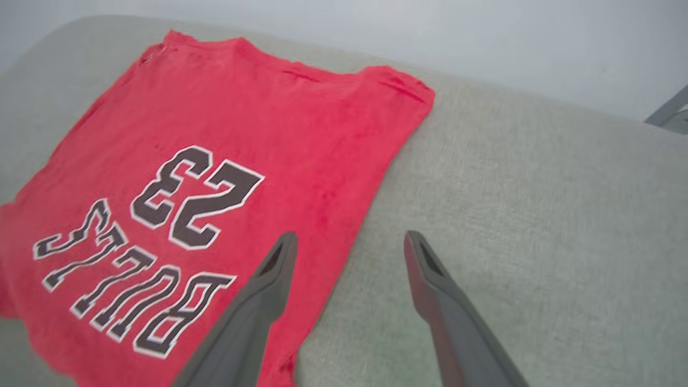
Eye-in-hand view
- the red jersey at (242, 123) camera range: 0.264 m
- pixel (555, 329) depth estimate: 0.172 m
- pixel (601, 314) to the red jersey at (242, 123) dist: 0.330 m
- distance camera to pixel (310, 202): 0.220 m
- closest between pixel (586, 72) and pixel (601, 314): pixel (601, 314)
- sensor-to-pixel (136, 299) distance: 0.185 m
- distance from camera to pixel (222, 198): 0.225 m
